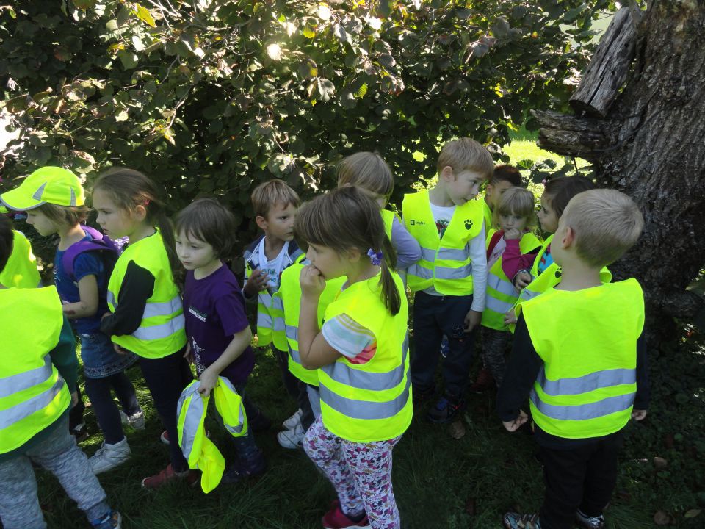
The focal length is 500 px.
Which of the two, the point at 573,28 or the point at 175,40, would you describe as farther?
the point at 573,28

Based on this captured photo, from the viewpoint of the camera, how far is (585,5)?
2807 mm

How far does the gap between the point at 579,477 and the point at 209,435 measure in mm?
2066

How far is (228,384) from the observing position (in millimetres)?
2445

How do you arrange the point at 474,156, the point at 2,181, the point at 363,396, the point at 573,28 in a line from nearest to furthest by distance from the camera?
the point at 363,396
the point at 474,156
the point at 2,181
the point at 573,28

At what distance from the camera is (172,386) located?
2.63 m

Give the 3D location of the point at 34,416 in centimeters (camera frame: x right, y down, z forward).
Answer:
(-128, 61, 200)

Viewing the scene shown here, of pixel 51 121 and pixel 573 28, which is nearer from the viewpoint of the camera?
pixel 51 121

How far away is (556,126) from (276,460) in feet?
8.51

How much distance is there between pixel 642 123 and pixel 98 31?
360 centimetres

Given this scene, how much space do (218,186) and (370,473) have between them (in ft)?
7.99

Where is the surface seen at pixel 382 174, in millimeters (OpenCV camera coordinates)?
(153, -464, 2557)

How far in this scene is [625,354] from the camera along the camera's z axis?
1932 millimetres

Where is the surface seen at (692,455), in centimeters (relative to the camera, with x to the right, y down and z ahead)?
(191, 107, 279)

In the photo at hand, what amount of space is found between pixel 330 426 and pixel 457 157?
1.53 meters

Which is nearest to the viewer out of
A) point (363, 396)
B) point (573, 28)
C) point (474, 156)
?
point (363, 396)

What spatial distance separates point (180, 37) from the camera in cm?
263

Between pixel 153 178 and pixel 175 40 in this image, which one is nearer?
pixel 175 40

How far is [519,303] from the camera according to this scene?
7.88 feet

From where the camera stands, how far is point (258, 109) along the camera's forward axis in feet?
10.5

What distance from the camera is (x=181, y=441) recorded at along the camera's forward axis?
2.40m

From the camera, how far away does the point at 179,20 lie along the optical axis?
2.97m

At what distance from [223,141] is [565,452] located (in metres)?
2.84
